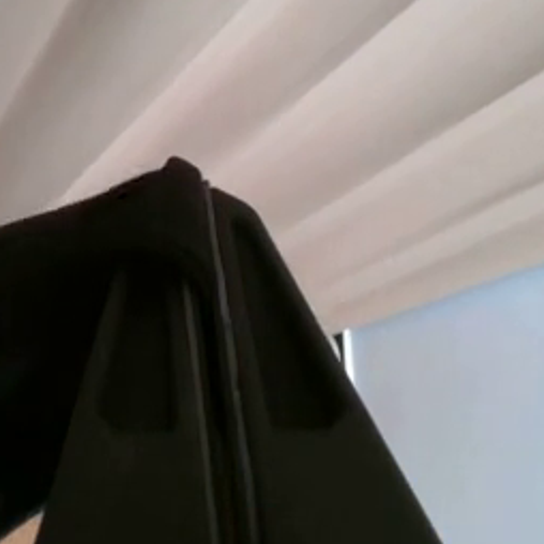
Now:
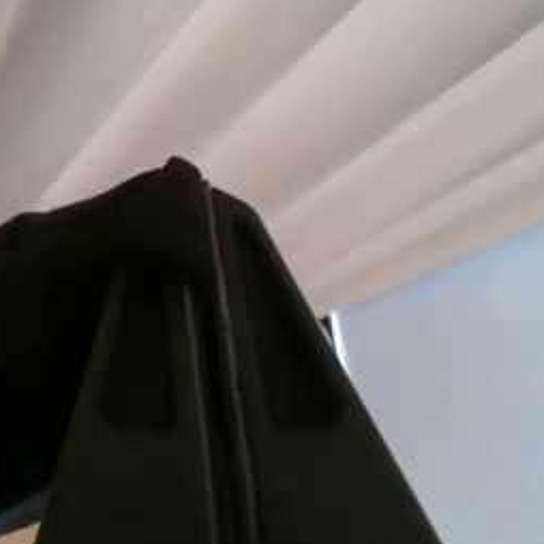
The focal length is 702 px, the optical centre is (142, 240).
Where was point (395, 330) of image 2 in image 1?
[405, 353]
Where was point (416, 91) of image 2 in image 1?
[442, 112]
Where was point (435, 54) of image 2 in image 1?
[462, 78]
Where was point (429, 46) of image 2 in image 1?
[456, 69]
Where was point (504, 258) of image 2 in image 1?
[519, 290]
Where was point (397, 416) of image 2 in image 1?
[399, 438]
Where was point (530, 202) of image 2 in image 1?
out of view
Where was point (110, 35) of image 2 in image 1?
[154, 30]
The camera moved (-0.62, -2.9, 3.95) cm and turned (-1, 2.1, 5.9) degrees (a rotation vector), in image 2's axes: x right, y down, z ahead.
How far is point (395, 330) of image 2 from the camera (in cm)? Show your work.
In image 1: (405, 353)
Lens distortion: small
With the camera's turn undone = (405, 353) rotated by (1, -2.1, -5.9) degrees = (385, 313)
Shift in y = 313 - 330 = -17 px
Pixels from centre = 313 - 240 = 73 px
Depth = (focal length * move down - pixels from centre * move ahead) / shift = (702 * (-2.9) - 73 * 3.95) / (-17) = (-2035.8 - 288.35) / (-17) = -2324.15 / (-17) = 136.7 cm
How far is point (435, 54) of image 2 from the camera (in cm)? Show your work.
In image 1: (462, 78)
Lens distortion: small
With the camera's turn undone = (462, 78) rotated by (1, -2.1, -5.9) degrees = (414, 37)
Shift in x = 414 - 435 = -21 px
Pixels from centre = 414 - 142 = 272 px
Depth = (focal length * move right - pixels from centre * move ahead) / shift = (702 * (-0.62) - 272 * 3.95) / (-21) = (-435.24 - 1074.4) / (-21) = -1509.64 / (-21) = 71.9 cm
